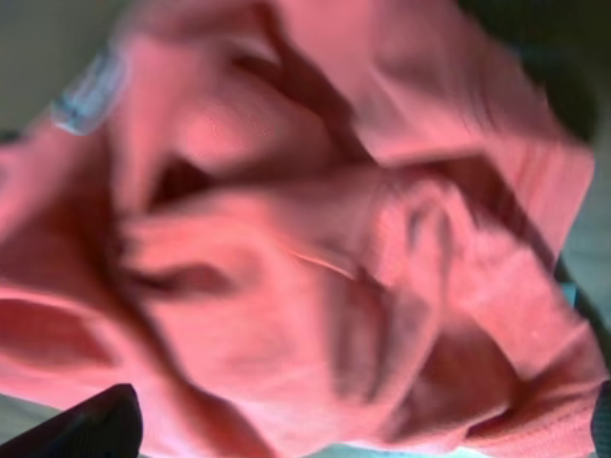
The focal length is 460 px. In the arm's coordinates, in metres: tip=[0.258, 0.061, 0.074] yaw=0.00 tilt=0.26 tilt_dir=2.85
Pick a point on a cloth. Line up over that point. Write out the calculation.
Cloth: pixel (256, 239)
Spot straight below the gripper: (408, 303)
Gap right in the image ≈ -0.043 m
Gap up in the image ≈ 0.023 m
Image right, in the arm's axes = (cos(yaw), sin(yaw)) = (cos(0.00), sin(0.00)) = (1.000, 0.000)
Image up, in the arm's axes = (-sin(yaw), cos(yaw)) = (0.000, 1.000)
Move = gap right × image right + gap up × image up = -0.043 × (1.000, 0.000) + 0.023 × (0.000, 1.000) = (-0.043, 0.023) m
New position = tip + move = (0.258, 0.061) + (-0.043, 0.023) = (0.215, 0.084) m
Length of the move = √((-0.043)² + 0.023²) = 0.049 m
Lined up before moving (within 0.02 m)? 0.049 ≥ 0.02, so no
